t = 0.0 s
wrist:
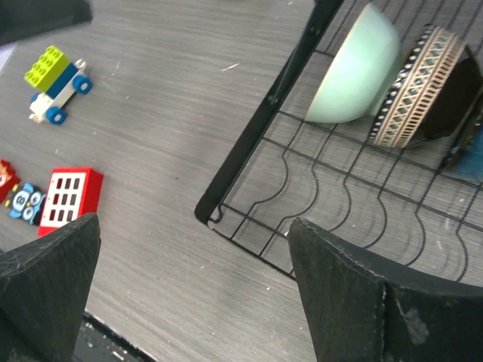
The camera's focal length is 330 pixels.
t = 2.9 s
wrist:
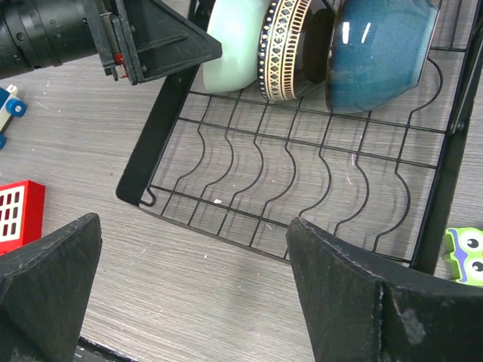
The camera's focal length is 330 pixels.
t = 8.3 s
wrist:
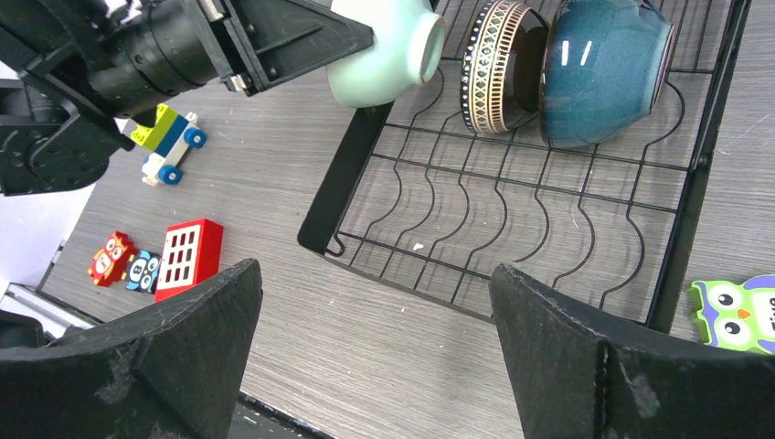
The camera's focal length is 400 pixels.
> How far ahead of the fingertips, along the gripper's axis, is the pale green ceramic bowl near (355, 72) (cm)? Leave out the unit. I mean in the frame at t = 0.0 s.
17.0
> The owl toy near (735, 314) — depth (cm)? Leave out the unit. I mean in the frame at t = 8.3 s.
26.8
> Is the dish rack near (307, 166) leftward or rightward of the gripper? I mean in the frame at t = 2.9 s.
right
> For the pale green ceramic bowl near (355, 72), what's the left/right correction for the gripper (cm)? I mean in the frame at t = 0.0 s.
right: 13.6
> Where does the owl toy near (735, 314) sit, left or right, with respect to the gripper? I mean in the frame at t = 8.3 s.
right
